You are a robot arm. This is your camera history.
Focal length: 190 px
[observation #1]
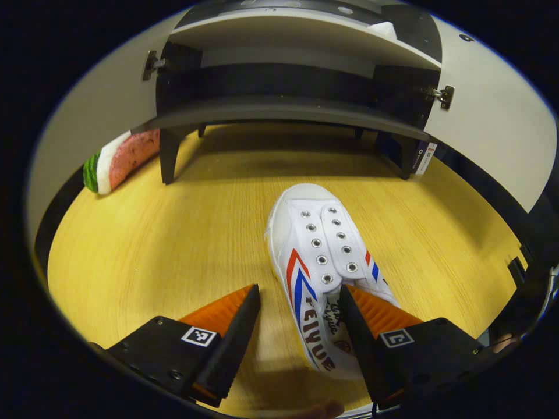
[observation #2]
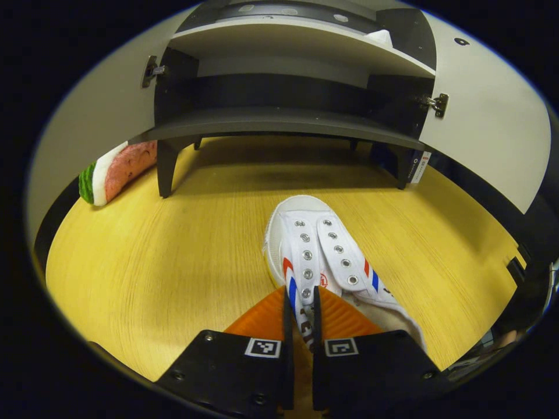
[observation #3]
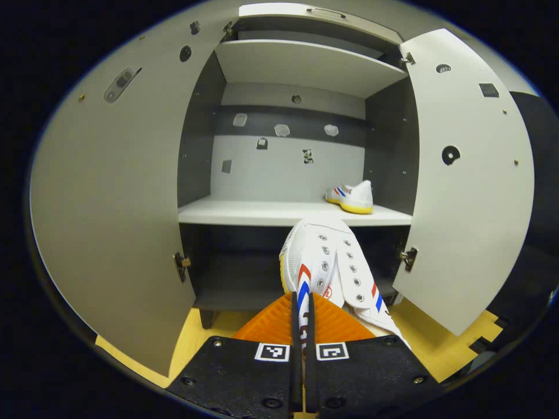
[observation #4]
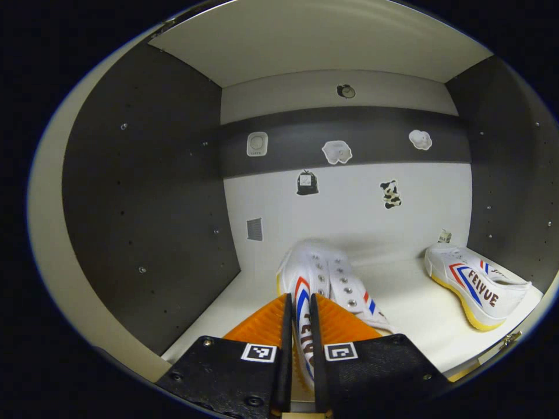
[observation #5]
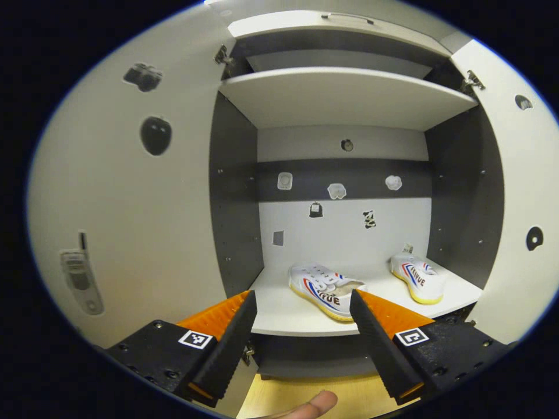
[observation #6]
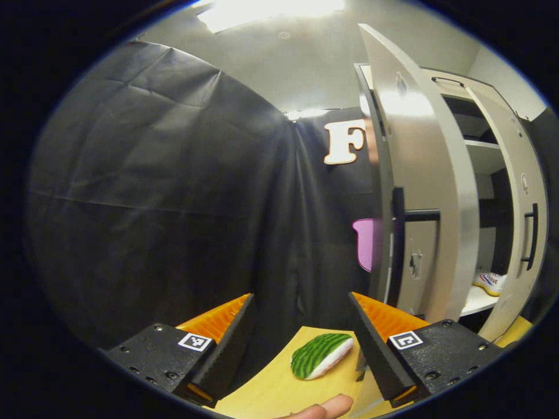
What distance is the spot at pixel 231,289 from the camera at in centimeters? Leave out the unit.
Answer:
63.3
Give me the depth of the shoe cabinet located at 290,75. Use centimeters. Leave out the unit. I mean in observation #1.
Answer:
34.7
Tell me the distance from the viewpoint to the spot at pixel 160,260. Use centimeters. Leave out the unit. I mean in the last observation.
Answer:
40.6
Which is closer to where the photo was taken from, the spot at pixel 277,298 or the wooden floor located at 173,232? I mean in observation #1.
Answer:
spot at pixel 277,298
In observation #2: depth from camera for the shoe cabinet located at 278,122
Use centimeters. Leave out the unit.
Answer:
20.8
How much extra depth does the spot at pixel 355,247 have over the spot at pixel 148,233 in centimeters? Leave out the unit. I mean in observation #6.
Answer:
50.1
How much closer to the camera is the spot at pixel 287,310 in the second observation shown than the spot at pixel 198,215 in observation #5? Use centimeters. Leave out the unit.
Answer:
10.9
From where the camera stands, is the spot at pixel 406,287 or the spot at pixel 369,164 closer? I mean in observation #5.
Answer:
spot at pixel 406,287
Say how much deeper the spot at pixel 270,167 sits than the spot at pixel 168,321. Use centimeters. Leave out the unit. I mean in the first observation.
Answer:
24.3
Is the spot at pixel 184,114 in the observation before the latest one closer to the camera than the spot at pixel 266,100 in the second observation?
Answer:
Yes.
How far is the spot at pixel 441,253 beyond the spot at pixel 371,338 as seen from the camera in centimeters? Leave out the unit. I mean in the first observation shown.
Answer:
12.0
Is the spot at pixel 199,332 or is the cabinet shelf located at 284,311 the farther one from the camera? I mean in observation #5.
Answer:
cabinet shelf located at 284,311
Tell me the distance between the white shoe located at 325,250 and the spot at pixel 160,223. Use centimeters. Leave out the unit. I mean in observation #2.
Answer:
21.4
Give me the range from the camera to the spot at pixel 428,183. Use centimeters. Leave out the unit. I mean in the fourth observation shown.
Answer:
23.7
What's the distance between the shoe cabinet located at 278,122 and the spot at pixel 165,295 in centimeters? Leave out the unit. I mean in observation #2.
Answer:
25.4
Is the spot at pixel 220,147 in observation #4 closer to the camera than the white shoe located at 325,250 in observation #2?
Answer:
No.
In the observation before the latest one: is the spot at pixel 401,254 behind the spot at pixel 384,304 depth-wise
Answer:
Yes.
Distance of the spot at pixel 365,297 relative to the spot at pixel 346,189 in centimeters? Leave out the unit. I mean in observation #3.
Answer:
29.1
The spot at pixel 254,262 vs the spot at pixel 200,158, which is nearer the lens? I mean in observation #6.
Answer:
spot at pixel 200,158
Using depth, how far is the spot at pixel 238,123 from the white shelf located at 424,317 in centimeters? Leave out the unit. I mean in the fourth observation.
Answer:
42.9
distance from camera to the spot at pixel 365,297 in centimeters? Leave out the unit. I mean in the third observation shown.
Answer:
13.1
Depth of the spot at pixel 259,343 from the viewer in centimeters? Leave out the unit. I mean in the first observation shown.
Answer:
11.4
